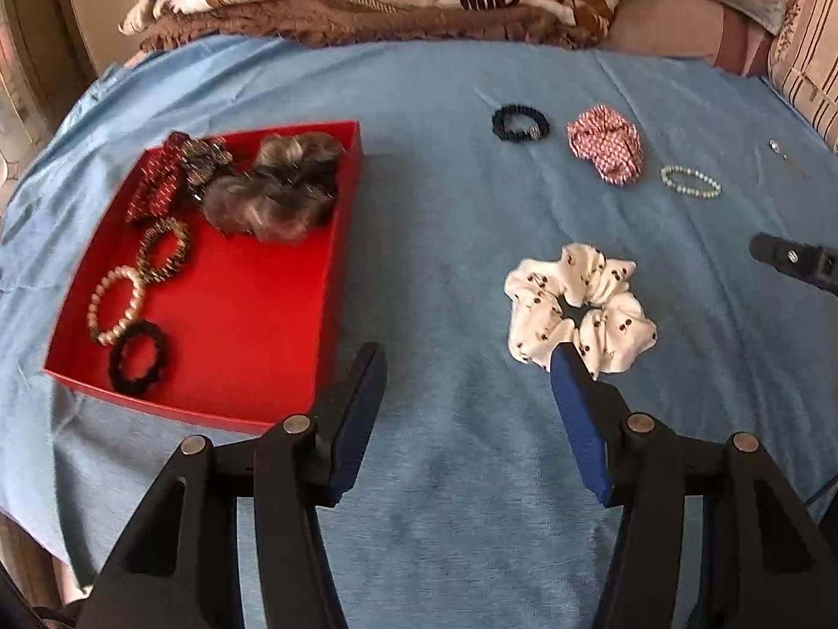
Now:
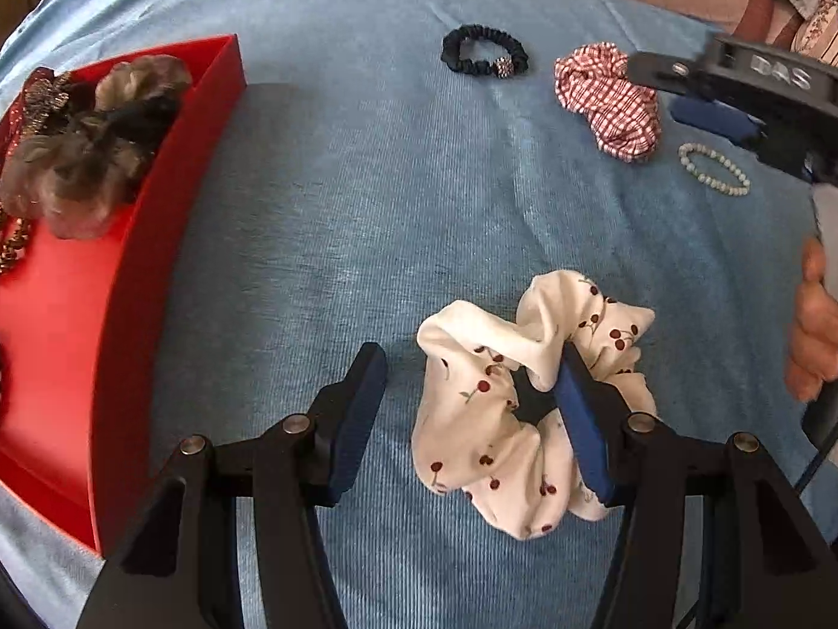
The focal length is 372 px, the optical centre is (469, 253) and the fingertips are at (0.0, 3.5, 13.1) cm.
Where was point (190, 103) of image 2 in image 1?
[346, 165]
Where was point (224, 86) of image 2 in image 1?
[357, 155]
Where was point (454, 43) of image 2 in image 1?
[499, 120]
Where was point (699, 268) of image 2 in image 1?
[680, 248]
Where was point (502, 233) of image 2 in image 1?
[549, 237]
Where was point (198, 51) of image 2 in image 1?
[338, 131]
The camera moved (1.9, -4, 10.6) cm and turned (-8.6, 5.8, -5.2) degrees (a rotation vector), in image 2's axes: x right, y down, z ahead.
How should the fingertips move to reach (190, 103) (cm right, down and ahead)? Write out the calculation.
In image 1: (346, 165)
Lens distortion: too large to triangulate
Depth by eye ≈ 11.6 cm
Right of the camera ≈ -12.0 cm
Down from the camera ≈ -6.5 cm
Offset = (right, down, depth) − fingertips = (-12.0, -6.5, 11.6) − (0.0, 3.5, 13.1) = (-12.0, -10.0, -1.5) cm
Between the fingers? no
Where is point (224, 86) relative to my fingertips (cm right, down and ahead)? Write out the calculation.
In image 1: (357, 155)
Lens distortion: too large to triangulate
Depth by eye ≈ 14.5 cm
Right of the camera ≈ -12.5 cm
Down from the camera ≈ -8.6 cm
Offset = (right, down, depth) − fingertips = (-12.5, -8.6, 14.5) − (0.0, 3.5, 13.1) = (-12.5, -12.1, 1.4) cm
Between the fingers? no
